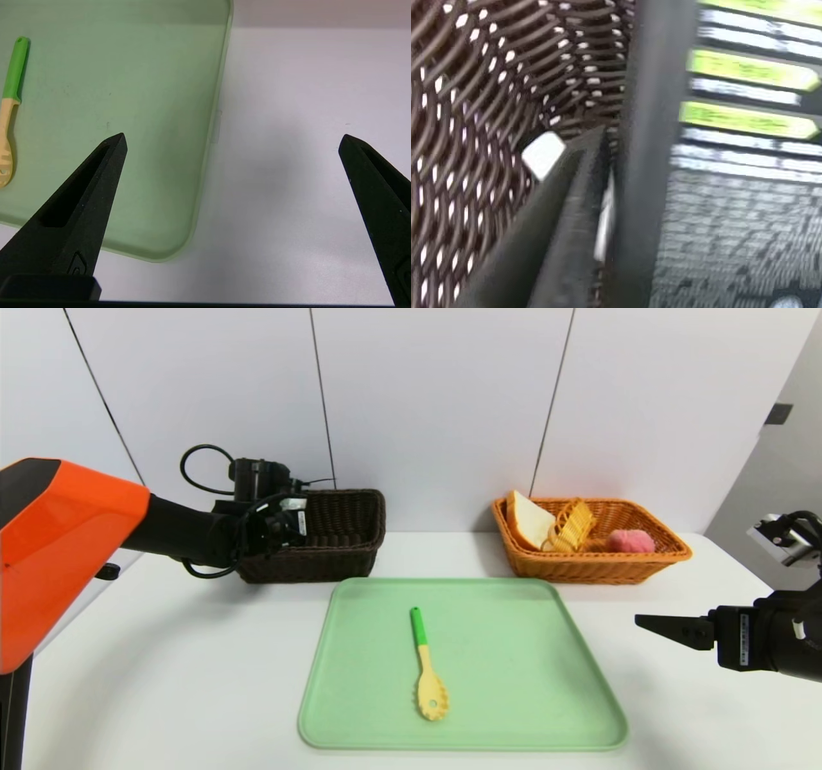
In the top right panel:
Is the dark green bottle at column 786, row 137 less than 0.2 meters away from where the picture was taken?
Yep.
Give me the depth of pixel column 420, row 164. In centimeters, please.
15.1 centimeters.
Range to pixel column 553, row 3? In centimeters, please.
16.5 centimeters.
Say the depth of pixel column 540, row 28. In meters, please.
0.171 meters.
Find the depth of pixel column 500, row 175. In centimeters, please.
18.2 centimeters.
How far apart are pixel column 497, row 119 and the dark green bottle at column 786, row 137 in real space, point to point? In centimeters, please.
10.7 centimeters.
